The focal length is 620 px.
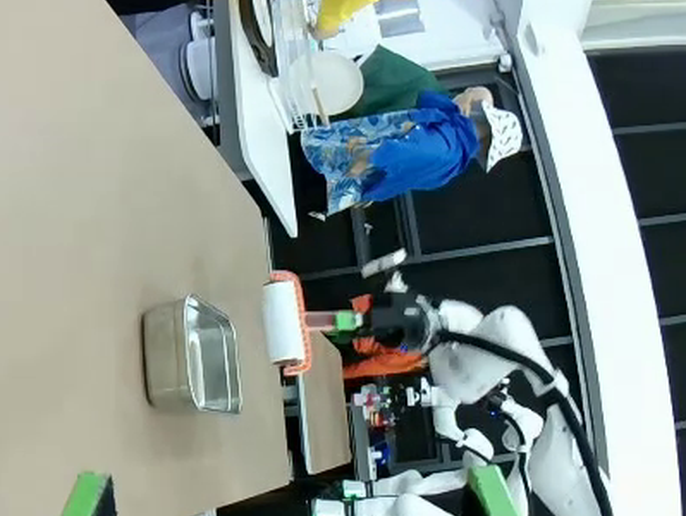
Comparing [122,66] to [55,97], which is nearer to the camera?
[55,97]

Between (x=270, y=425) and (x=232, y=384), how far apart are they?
38.4 cm

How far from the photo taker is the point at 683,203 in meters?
4.757

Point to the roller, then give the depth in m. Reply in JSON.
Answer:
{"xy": [284, 324], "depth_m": 0.799}

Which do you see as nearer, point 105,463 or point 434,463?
point 105,463

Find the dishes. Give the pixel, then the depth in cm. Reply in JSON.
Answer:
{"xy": [318, 79], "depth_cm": 273.3}

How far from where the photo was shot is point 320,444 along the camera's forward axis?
2185 millimetres

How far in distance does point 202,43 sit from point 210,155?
2.380 metres

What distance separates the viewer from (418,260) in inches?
204.50

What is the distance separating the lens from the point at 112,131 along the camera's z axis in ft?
2.099

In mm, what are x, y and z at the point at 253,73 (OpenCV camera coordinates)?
(-239, -514, 1669)

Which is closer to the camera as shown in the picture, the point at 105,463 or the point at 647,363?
the point at 105,463

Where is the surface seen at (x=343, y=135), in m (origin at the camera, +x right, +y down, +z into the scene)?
(0.005, -0.513, 2.578)

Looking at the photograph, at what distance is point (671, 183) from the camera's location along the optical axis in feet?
15.821

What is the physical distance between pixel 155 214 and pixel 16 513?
1.446 feet

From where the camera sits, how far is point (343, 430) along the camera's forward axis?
9.363ft

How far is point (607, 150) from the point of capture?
4953 millimetres

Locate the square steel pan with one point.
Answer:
(193,358)

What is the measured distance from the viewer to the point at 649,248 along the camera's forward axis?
4.719 meters

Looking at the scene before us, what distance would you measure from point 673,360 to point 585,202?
1.452 metres
